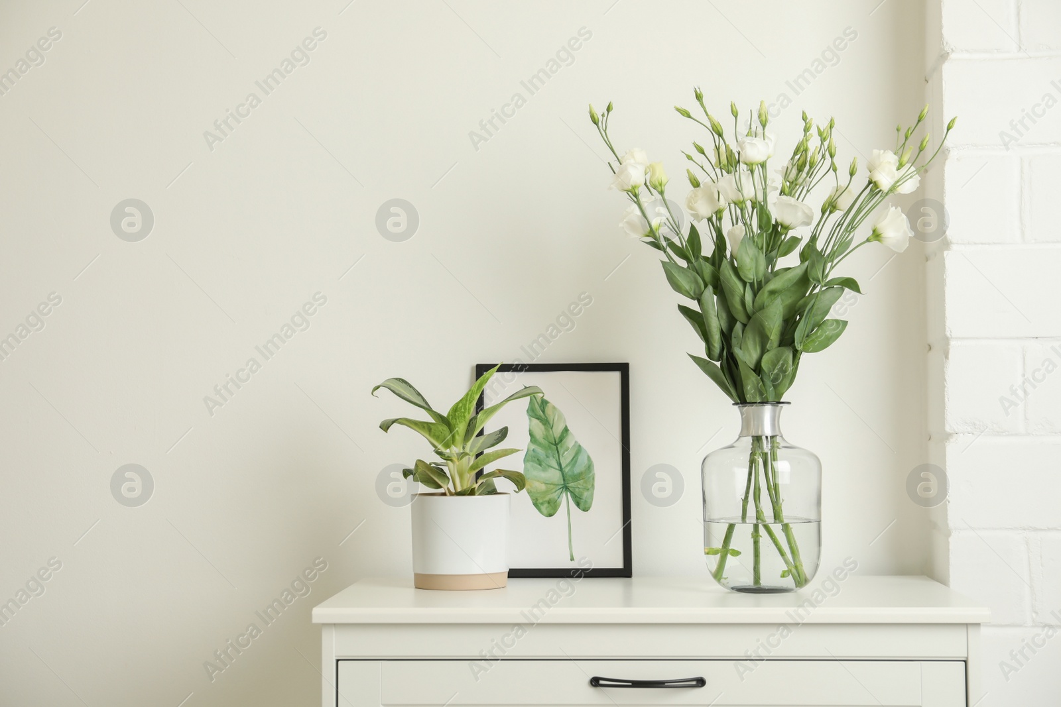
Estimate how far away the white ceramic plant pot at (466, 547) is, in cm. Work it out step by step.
Edges: (411, 538), (508, 538)
True size ≈ 16.0 cm
Size in the image = 508 − 411 = 97 px
Focal length ≈ 750 px
Distance = focal length × true size / size in the image = 750 × 16.0 / 97 = 123.7 cm
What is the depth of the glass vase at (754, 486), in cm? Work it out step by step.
Edges: (761, 402), (760, 593)
True size ≈ 30.5 cm
Size in the image = √((761 − 760)² + (593 − 402)²) = 191 px
Distance = focal length × true size / size in the image = 750 × 30.5 / 191 = 119.8 cm
